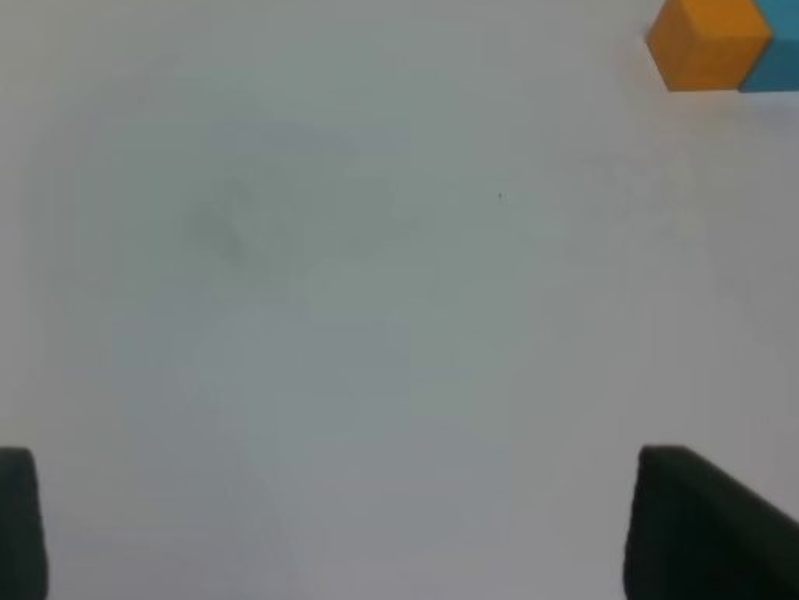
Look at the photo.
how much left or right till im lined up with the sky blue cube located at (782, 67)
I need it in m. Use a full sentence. Lining my fingers up with the sky blue cube located at (782, 67) takes a sideways move of 0.235 meters right.
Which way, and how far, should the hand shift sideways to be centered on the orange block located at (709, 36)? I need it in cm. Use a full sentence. Relative to the jaws, the side-to-side position of the orange block located at (709, 36) is 19.0 centimeters right.
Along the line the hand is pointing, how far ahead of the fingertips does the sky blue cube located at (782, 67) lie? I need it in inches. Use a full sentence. To be level with the sky blue cube located at (782, 67), the gripper must still advance 14.9 inches.
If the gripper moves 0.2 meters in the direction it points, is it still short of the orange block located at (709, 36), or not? Yes.
